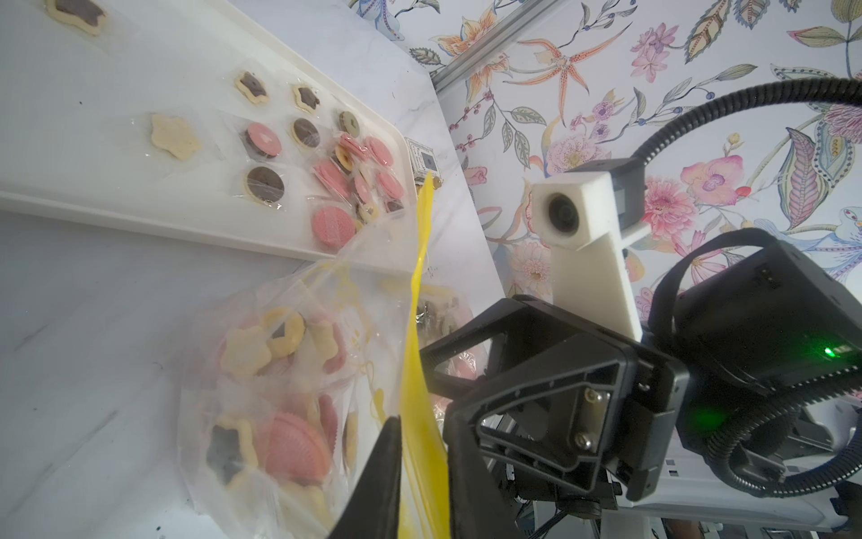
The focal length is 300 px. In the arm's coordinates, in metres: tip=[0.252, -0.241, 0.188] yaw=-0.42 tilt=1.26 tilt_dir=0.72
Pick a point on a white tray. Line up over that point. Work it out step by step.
White tray: pixel (76, 81)
Spot straight below the gripper: (426, 433)
Gap right in the picture: about -0.139 m
Gap up in the picture: about 0.182 m
Picture right, in the arm's axes = (cos(yaw), sin(yaw)) = (cos(-0.42), sin(-0.42)) = (0.913, -0.408)
Picture up, in the arm's axes = (-sin(yaw), cos(yaw)) = (0.408, 0.913)
Move = gap right * picture right + gap up * picture up = -0.139 * (0.913, -0.408) + 0.182 * (0.408, 0.913) = (-0.053, 0.223) m
Goal = tip + move = (0.252, -0.241) + (-0.053, 0.223) = (0.199, -0.018) m
Length of the move = sqrt((-0.053)^2 + 0.223^2) = 0.229 m
Lined up before moving (within 0.02 m)? 0.229 >= 0.02, so no
